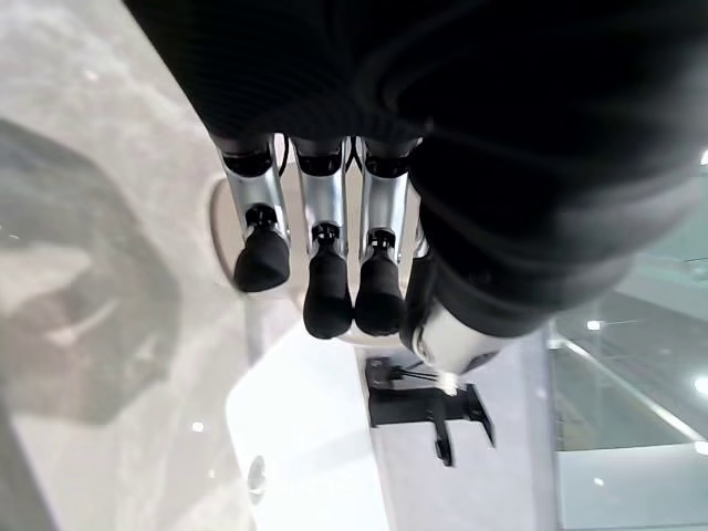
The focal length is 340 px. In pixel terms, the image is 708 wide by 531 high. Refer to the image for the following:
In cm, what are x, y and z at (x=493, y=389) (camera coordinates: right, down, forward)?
(22.9, 18.0, 61.2)

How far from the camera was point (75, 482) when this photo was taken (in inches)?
5.25

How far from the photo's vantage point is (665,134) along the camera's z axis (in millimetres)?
45

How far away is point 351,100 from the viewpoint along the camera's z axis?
0.213 ft

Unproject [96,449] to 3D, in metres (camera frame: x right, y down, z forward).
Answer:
(-0.103, 0.063, 0.136)

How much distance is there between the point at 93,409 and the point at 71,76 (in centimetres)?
12.5

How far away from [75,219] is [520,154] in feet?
0.496

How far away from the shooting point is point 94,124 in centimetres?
13.5

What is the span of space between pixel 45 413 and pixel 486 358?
0.520ft

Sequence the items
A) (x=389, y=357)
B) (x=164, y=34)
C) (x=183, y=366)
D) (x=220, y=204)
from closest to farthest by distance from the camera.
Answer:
1. (x=164, y=34)
2. (x=183, y=366)
3. (x=220, y=204)
4. (x=389, y=357)

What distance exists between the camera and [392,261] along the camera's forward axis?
14.3cm

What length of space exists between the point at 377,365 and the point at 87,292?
478 millimetres

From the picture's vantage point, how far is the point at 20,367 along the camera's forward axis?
0.122 metres

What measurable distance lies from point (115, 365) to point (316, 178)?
109 millimetres

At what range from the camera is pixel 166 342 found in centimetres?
15.6

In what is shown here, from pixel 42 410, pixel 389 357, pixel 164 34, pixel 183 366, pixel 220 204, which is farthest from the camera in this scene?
pixel 389 357

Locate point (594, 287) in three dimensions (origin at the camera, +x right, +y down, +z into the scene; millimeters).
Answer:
(43, 0, 66)

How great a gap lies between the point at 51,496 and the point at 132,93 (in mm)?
162

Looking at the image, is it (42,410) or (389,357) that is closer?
(42,410)

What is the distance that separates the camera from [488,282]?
7.4 cm

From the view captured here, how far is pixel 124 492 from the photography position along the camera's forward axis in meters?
0.141

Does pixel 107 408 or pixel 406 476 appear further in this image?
pixel 406 476

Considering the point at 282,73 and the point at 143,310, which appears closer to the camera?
the point at 282,73
